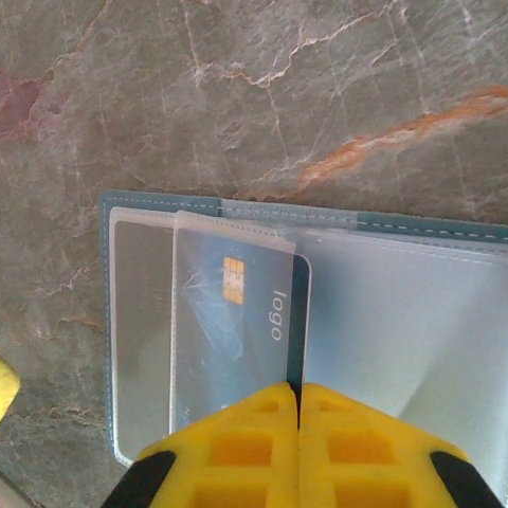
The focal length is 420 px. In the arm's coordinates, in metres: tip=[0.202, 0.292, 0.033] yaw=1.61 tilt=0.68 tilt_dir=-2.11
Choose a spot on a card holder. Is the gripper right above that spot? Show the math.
Card holder: at (441, 319)
Spot straight below the gripper: (335, 383)
Error right in the picture ≈ 0.026 m
Error up in the picture ≈ 0.021 m
Picture right, in the arm's axes = (cos(yaw), sin(yaw)) = (cos(1.61), sin(1.61)) = (-0.039, 0.999)
Picture up, in the arm's axes = (-sin(yaw), cos(yaw)) = (-0.999, -0.039)
Move = error right × picture right + error up × picture up = 0.026 × (-0.039, 0.999) + 0.021 × (-0.999, -0.039) = (-0.022, 0.025) m
Target = tip + move = (0.202, 0.292) + (-0.022, 0.025) = (0.180, 0.317) m
Length of the move = √((-0.022)² + 0.025²) = 0.033 m
Lined up (within 0.02 m)? 0.033 ≥ 0.02, so no
